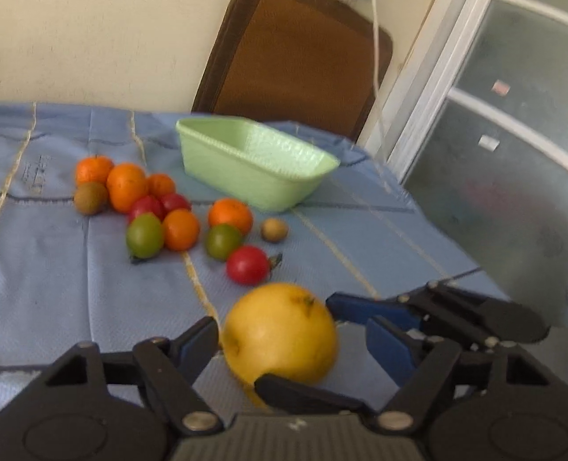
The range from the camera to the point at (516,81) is 41.8 centimeters.
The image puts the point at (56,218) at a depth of 18.9 centimeters.
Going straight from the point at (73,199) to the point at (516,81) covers 63.4 centimeters.
